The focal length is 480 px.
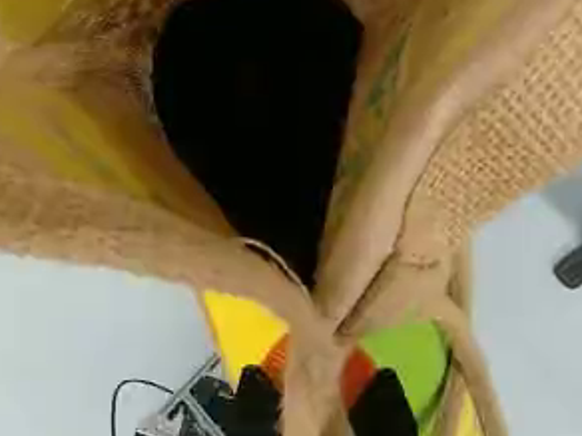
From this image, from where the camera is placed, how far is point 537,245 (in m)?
1.072

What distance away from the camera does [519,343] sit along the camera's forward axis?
3.581 feet

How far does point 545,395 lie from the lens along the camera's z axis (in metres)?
1.088

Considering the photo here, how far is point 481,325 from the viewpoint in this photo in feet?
3.612

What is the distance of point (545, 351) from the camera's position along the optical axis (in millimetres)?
1082

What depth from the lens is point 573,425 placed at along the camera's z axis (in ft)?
3.546

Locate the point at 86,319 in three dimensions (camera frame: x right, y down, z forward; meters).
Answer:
(-0.533, 0.271, 1.272)

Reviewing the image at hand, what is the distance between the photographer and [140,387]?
1.262 meters

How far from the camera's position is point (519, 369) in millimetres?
1094

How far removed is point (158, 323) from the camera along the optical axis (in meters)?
1.242
